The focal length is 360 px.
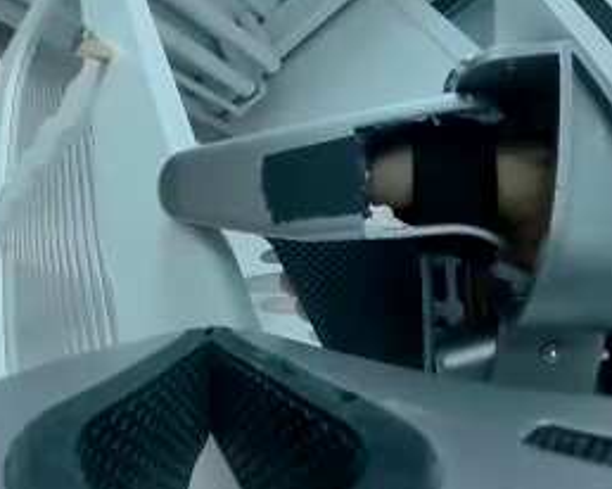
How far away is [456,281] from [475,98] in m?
0.071

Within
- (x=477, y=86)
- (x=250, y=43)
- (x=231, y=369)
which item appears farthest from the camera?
(x=250, y=43)

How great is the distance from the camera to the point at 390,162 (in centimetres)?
9.4

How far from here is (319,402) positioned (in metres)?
0.081

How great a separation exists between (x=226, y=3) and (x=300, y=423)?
5.852ft

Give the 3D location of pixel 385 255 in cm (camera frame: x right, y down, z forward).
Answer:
(2.8, 0.4, 13.0)

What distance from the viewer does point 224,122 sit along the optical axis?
1703 mm

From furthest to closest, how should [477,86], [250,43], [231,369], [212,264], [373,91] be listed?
1. [373,91]
2. [250,43]
3. [212,264]
4. [231,369]
5. [477,86]

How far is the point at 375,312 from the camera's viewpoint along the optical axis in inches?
5.60

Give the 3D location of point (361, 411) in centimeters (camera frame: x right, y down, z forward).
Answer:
(1.3, 3.6, 7.9)

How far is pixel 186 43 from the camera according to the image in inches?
42.99

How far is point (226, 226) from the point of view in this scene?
0.107m

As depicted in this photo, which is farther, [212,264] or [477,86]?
[212,264]

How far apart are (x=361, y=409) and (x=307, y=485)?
0.082ft

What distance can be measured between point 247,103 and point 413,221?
1600 mm

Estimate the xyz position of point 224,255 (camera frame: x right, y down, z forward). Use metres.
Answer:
(-0.030, 0.004, 0.131)

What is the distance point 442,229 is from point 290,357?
0.051m

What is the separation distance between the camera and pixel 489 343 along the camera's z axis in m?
0.095

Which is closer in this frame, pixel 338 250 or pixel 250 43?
pixel 338 250

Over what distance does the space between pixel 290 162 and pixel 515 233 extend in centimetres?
6.2

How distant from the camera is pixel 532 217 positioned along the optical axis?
0.298 feet

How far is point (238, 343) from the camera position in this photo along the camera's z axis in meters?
0.105

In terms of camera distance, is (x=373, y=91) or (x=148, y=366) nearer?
(x=148, y=366)
